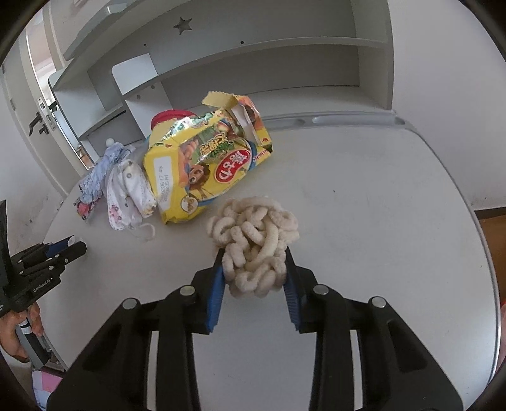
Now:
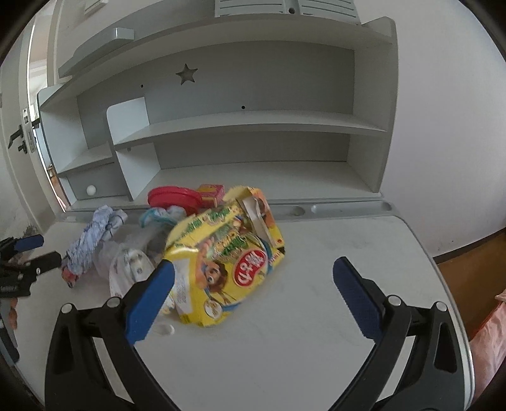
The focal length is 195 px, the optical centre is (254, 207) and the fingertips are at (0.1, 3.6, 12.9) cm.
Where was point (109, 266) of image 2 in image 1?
[108, 182]
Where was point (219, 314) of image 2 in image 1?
[194, 209]
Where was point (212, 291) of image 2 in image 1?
[191, 188]
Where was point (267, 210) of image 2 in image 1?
[257, 116]
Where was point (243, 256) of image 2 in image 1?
[228, 156]
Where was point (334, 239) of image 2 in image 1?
[333, 145]
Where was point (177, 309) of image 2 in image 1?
[158, 208]
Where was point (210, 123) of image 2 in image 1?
[205, 56]
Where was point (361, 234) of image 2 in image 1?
[365, 142]
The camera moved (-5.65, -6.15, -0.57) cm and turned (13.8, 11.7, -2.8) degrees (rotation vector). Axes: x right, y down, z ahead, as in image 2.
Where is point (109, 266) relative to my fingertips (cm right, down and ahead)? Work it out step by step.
Same point in image 1: (108, 182)
Lens distortion: noticeable, but triangulation still works here
With the camera's turn undone = (108, 182) rotated by (-13.8, -11.7, 2.8) degrees = (36, 219)
Shift in x = 36 - 109 = -73 px
Pixels from centre = 36 - 254 = -218 px
Depth = (focal length * move right - pixels from centre * move ahead) / shift = (195 * (-5.65) - (-218) * (-0.57)) / (-73) = (-1101.75 - 124.26) / (-73) = -1226.01 / (-73) = 16.8 cm
Right of the camera ~ -16.4 cm
Down from the camera ~ 6.6 cm
Offset = (right, down, depth) - fingertips = (-16.4, 6.6, 16.8) - (0.1, 3.6, 12.9) = (-16.5, 3.0, 3.9) cm
If I closed now, would that point be between the fingertips? no
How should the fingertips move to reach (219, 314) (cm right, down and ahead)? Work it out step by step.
Same point in image 1: (194, 209)
Lens distortion: noticeable, but triangulation still works here
With the camera's turn undone = (194, 209) rotated by (-13.8, -11.7, 2.8) degrees = (143, 255)
Shift in x = 143 - 219 = -76 px
Pixels from centre = 143 - 254 = -111 px
Depth = (focal length * move right - pixels from centre * move ahead) / shift = (195 * (-5.65) - (-111) * (-0.57)) / (-76) = (-1101.75 - 63.27) / (-76) = -1165.02 / (-76) = 15.3 cm
Right of the camera ~ -3.1 cm
Down from the camera ~ 9.5 cm
Offset = (right, down, depth) - fingertips = (-3.1, 9.5, 15.3) - (0.1, 3.6, 12.9) = (-3.2, 5.9, 2.4) cm
If I closed now, would that point be between the fingertips? no
